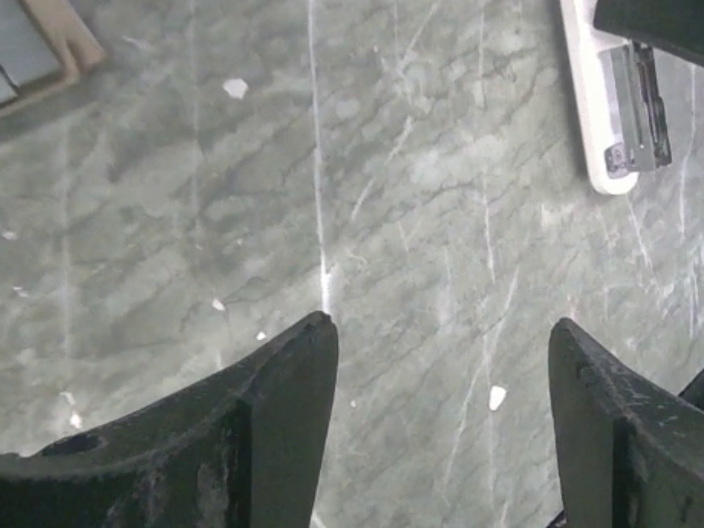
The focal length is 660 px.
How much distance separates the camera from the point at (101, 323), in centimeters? Around 20 centimeters
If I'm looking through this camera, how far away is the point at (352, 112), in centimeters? Around 24 centimeters
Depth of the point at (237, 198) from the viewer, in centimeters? Around 22 centimeters
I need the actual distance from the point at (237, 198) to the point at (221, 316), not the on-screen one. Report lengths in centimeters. Around 4 centimeters
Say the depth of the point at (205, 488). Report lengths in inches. Around 3 inches
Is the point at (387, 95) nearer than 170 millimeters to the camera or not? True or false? False
